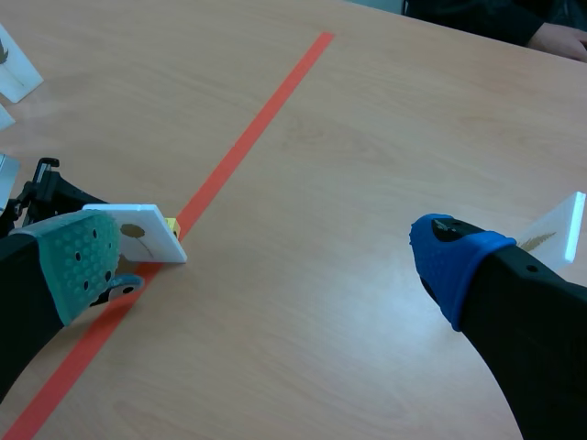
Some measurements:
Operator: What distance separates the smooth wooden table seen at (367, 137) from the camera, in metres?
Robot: about 0.43 m
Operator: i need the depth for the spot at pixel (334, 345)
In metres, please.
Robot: about 0.31 m
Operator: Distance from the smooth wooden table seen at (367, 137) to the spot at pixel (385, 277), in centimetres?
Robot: about 18 cm
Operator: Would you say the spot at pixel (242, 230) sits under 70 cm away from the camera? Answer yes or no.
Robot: yes
